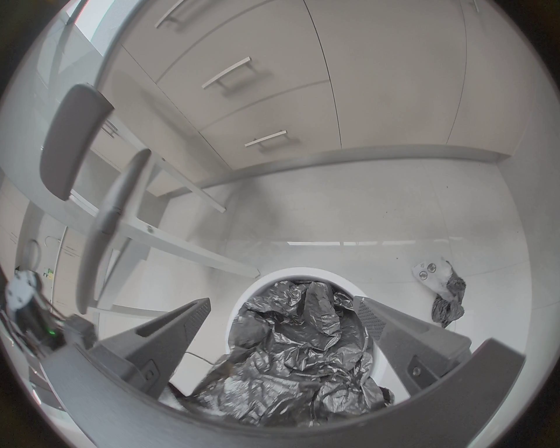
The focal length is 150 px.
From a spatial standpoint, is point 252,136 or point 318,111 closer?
point 318,111

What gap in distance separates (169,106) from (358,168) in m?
0.71

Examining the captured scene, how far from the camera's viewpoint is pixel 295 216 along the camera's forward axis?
1.781 ft

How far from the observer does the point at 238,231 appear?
24.41 inches

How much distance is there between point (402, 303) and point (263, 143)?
25.51 inches

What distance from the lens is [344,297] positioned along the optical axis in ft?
0.63

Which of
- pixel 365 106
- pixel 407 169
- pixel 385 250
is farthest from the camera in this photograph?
pixel 407 169

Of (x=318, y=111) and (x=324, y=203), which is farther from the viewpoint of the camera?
(x=324, y=203)

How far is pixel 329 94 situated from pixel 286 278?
431 mm

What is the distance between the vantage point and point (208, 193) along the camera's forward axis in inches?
33.19

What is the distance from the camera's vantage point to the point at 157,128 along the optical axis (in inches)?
16.64

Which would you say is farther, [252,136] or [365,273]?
[252,136]

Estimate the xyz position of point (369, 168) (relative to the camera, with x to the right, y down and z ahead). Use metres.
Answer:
(0.344, -0.215, 0.508)

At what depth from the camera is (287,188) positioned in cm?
61.7

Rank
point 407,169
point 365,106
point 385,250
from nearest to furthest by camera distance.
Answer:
point 365,106 < point 385,250 < point 407,169

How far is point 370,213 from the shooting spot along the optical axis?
440mm

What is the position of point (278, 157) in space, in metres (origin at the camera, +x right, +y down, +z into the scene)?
(-0.007, -0.250, 0.542)

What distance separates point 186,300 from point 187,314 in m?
0.71

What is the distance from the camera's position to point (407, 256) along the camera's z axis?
34.4 centimetres

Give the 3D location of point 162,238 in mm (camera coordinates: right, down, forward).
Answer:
(-211, 25, 228)

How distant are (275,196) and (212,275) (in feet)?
1.38

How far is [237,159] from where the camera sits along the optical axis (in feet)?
1.89

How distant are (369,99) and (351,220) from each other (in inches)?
13.93
